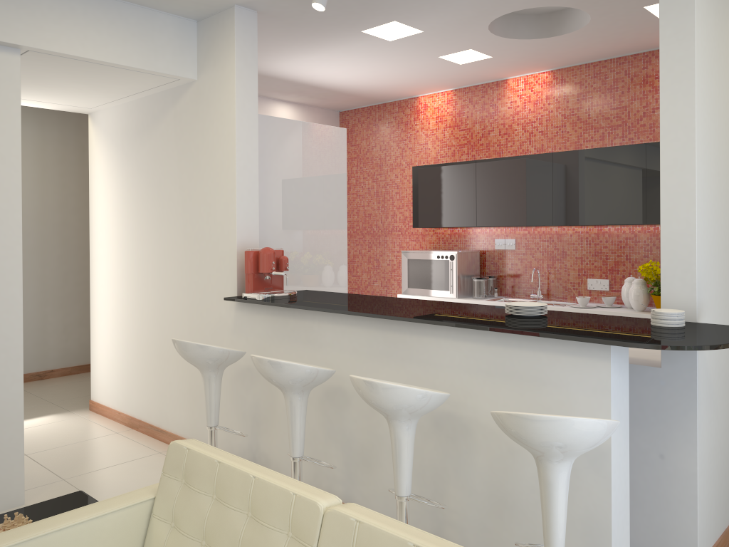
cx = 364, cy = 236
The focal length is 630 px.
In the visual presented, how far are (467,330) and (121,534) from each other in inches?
66.3

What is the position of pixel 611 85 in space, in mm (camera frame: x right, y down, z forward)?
(2215, -1353, 5643)

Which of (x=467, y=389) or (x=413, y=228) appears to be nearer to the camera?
(x=467, y=389)

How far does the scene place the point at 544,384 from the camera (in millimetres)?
2738

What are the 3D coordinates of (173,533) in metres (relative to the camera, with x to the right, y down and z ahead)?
(-0.62, 0.96, 2.03)

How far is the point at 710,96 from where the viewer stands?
3.07 metres

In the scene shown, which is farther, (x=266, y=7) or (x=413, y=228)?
(x=413, y=228)

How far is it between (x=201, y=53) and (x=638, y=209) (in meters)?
3.64

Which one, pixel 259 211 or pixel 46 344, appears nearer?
pixel 259 211

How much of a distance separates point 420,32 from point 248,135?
1625 mm

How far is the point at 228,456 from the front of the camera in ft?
6.61

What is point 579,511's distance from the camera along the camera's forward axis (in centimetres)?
263

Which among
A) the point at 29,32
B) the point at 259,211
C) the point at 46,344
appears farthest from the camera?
the point at 46,344

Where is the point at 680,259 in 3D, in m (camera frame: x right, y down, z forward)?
(1.48, 0.11, 2.94)

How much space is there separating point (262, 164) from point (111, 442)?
8.21 feet

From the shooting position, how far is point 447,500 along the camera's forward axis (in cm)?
310

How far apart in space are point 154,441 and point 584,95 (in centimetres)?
478

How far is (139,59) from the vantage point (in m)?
4.28

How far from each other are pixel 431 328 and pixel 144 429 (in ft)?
10.3

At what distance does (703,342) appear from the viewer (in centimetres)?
237

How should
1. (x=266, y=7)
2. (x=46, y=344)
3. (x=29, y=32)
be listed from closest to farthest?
1. (x=29, y=32)
2. (x=266, y=7)
3. (x=46, y=344)

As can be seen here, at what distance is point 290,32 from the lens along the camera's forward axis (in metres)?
4.89

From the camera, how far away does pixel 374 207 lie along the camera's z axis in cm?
762
